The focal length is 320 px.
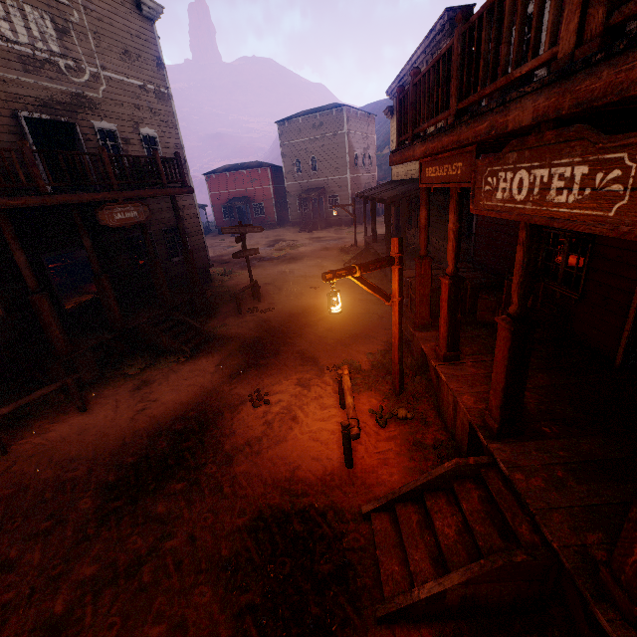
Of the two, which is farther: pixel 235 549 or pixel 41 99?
pixel 41 99

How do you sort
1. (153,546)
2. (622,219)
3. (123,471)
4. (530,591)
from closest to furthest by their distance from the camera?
(622,219)
(530,591)
(153,546)
(123,471)

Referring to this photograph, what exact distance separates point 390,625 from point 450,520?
4.15 ft

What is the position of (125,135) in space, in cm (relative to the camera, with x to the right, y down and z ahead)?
(-762, -723, 1260)

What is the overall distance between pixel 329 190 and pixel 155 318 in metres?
28.0

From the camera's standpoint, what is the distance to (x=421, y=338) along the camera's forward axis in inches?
280

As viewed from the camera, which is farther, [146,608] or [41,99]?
[41,99]

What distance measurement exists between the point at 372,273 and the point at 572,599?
550 inches

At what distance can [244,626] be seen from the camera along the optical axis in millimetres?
3512

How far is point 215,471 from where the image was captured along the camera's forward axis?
5555 mm

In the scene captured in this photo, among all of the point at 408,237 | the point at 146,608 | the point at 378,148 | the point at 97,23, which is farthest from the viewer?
the point at 378,148

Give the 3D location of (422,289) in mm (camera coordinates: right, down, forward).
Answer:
(2391, -675, 7320)

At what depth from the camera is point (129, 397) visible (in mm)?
7984

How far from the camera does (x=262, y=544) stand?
14.1ft

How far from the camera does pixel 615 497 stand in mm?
3385

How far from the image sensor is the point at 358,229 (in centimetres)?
3175

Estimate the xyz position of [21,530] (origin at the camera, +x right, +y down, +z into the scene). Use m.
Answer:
(-4.55, 3.24, 4.88)

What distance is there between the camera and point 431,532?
3.91 metres

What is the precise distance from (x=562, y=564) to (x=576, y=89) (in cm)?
405

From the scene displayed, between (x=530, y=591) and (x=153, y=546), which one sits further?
(x=153, y=546)

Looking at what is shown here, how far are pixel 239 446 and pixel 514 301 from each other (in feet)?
16.9

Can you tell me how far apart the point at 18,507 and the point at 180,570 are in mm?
3408

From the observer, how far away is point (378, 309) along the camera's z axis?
11750mm
